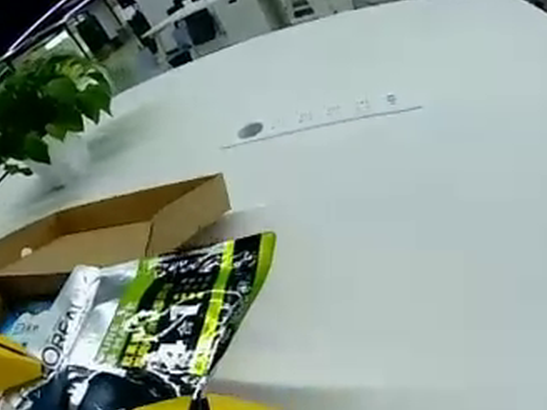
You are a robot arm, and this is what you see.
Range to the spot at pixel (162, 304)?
6.6 inches
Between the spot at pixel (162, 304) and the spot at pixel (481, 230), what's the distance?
10.1 inches
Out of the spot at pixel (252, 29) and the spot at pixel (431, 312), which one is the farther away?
the spot at pixel (252, 29)
